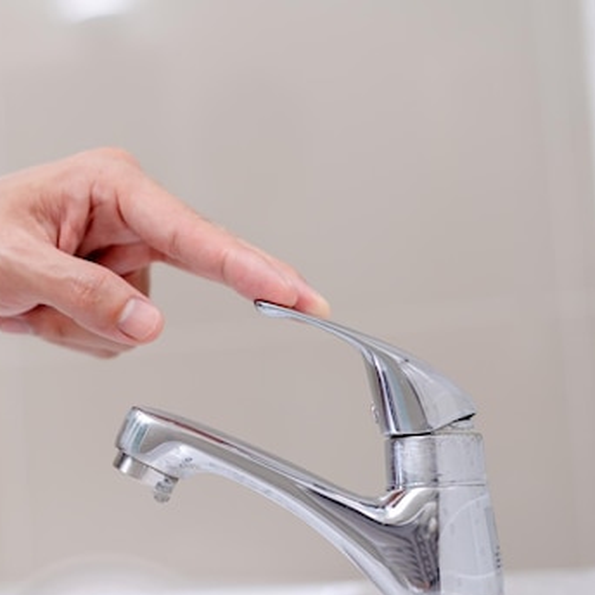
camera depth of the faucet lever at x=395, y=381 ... 67.2 centimeters
